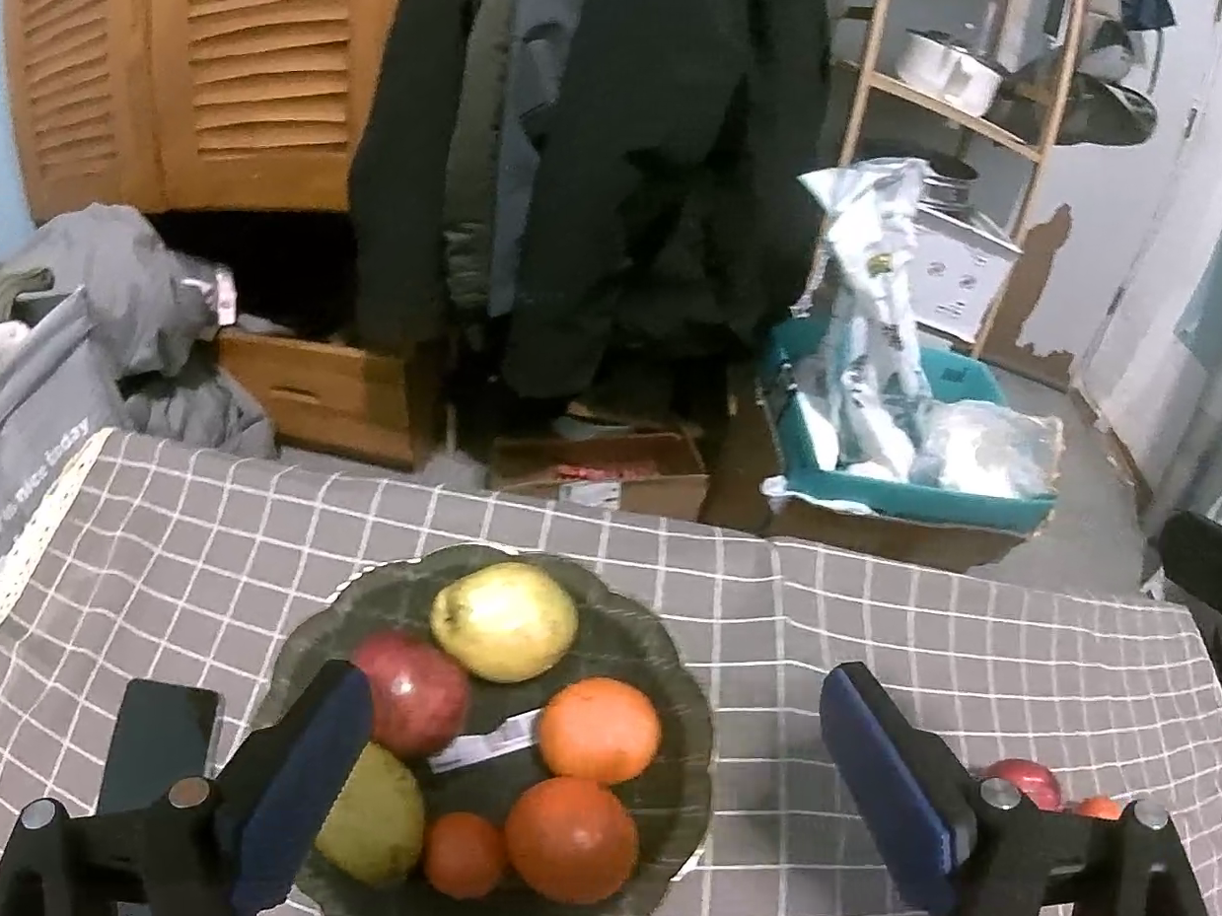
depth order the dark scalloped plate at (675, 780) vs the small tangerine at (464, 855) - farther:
dark scalloped plate
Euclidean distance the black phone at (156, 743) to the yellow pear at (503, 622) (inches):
9
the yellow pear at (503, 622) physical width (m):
0.07
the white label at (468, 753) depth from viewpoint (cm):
32
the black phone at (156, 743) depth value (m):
0.27
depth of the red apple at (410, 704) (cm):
27
